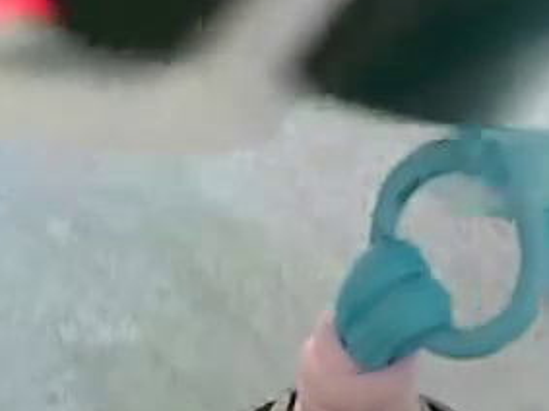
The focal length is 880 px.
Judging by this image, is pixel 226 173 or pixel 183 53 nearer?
pixel 183 53

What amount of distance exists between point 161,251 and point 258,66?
1.050 feet

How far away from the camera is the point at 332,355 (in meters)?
0.113

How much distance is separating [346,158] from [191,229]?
0.271ft

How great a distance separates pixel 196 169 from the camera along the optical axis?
42.3 centimetres

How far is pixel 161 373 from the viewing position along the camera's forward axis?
33.8cm

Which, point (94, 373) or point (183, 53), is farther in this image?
point (94, 373)

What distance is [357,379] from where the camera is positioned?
111 millimetres

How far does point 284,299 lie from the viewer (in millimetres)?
358

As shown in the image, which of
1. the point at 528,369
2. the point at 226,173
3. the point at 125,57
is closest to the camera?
the point at 125,57

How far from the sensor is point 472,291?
14.68 inches

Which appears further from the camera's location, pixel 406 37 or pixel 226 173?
pixel 226 173

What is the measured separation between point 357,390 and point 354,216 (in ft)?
0.919

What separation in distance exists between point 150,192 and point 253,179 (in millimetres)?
47

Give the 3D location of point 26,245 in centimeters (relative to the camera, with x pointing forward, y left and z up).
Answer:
(39.1, 10.5, -1.7)

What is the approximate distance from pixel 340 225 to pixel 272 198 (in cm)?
3.7

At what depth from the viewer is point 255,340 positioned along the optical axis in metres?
0.344

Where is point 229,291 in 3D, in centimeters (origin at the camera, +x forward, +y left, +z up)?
(36.5, 1.8, -3.6)

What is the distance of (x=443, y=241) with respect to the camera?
39.1 cm

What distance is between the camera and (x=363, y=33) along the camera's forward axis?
73 millimetres

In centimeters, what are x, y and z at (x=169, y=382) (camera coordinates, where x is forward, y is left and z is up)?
(33.3, 3.9, -6.6)

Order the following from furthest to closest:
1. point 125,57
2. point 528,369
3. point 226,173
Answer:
1. point 226,173
2. point 528,369
3. point 125,57

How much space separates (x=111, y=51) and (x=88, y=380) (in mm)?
288
